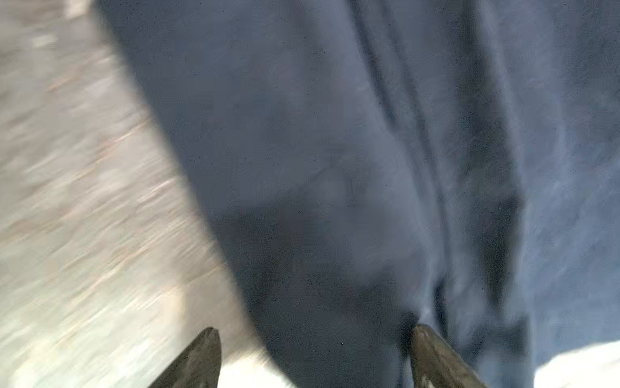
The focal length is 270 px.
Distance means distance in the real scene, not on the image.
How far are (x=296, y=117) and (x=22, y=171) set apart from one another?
9.0 centimetres

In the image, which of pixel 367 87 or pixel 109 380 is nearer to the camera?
pixel 367 87

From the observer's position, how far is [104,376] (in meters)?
0.103

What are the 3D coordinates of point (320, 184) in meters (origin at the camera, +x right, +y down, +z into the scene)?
(0.004, -0.003, 0.092)

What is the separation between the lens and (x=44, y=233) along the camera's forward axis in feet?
0.307

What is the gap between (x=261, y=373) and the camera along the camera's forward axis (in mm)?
114

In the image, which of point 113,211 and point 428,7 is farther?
point 113,211

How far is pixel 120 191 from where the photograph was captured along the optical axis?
0.096 m

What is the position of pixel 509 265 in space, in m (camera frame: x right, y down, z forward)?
(0.069, 0.023, 0.091)

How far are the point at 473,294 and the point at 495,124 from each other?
56 millimetres

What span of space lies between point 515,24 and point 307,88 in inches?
2.46

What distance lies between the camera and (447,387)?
6.8cm

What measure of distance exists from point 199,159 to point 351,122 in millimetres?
55

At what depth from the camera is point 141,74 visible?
0.091 metres

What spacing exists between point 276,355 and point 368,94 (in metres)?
0.098

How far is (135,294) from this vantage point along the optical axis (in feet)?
0.331

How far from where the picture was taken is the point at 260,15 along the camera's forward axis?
8.3 centimetres

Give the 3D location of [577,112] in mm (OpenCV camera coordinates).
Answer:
(88, -25, 87)

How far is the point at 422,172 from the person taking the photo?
8.7 cm
